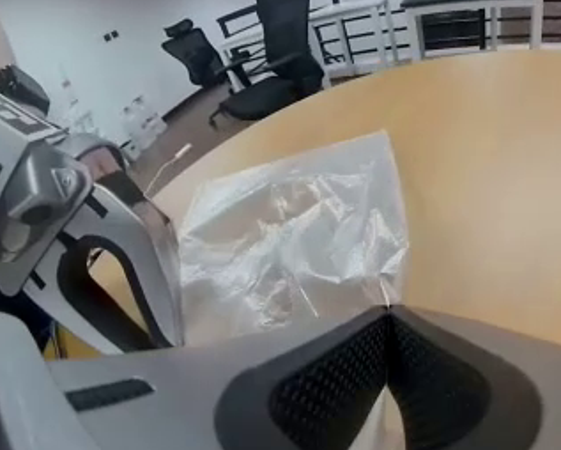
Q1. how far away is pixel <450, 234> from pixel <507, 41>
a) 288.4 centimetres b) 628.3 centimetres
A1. a

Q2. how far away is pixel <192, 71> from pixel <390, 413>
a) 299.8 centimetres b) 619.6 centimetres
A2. a

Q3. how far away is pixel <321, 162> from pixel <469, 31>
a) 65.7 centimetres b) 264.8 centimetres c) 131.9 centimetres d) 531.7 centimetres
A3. b

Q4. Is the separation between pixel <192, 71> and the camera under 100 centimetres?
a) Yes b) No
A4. b

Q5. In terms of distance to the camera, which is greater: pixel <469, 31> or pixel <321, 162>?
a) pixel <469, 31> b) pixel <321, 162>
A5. a

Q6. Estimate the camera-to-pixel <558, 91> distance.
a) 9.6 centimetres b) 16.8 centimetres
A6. b

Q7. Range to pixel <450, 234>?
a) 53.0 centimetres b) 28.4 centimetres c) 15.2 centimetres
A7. c

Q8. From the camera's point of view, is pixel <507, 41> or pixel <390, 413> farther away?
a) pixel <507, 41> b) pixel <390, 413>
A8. a

